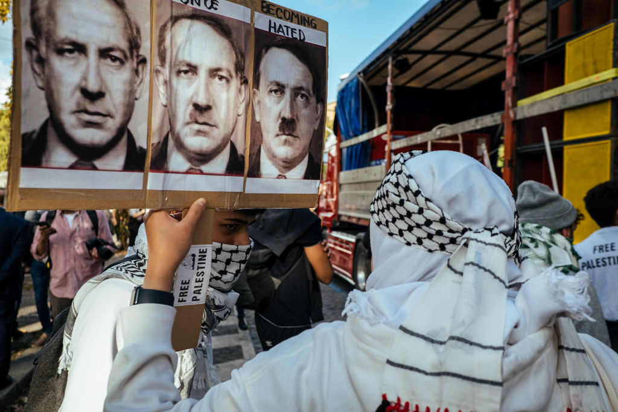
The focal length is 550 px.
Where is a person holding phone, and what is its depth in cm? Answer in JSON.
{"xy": [69, 252], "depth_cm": 290.9}
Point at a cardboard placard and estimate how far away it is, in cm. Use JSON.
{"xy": [195, 280], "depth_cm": 89.7}
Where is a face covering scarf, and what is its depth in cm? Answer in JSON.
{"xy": [213, 309], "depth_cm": 116.4}
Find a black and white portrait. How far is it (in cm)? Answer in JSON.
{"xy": [286, 106], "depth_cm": 97.9}
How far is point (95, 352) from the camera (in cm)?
88.1
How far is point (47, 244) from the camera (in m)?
3.075
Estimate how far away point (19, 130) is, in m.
0.747
